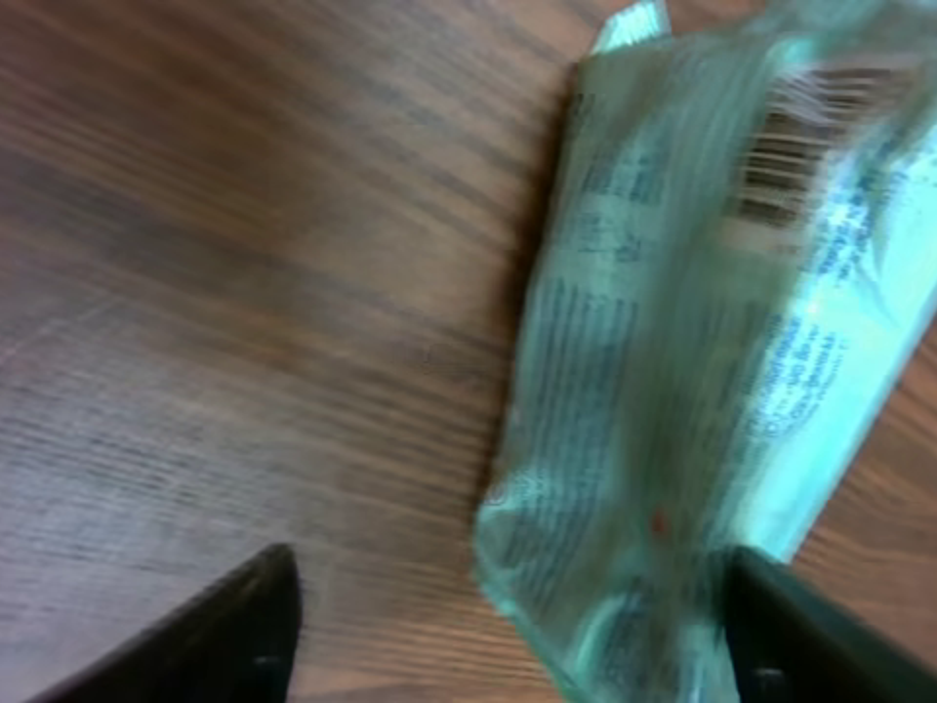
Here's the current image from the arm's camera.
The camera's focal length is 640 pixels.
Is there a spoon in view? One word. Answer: No
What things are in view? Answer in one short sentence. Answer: A green packet, a brown wooden surface and two dark gripper fingertips are in view.
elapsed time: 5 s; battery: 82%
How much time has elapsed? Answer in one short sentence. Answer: The elapsed time is 5 s.
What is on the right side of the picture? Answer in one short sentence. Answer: It is a crinkled green plastic packet with printed text and a barcode.
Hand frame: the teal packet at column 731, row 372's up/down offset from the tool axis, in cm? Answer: 3.1cm up.
